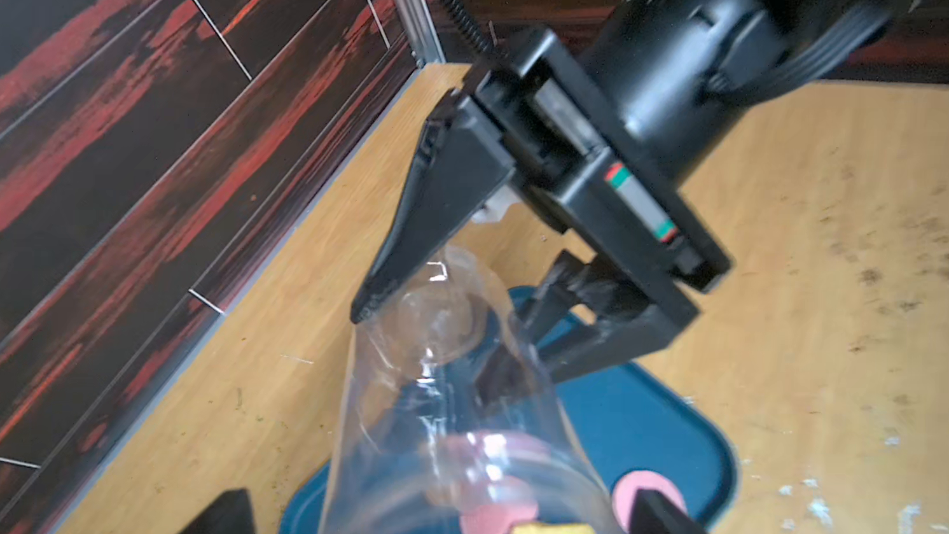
The distance between the lens and the blue tray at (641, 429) is 30.8 cm.
Horizontally, the blue tray is offset from the gripper to the right.
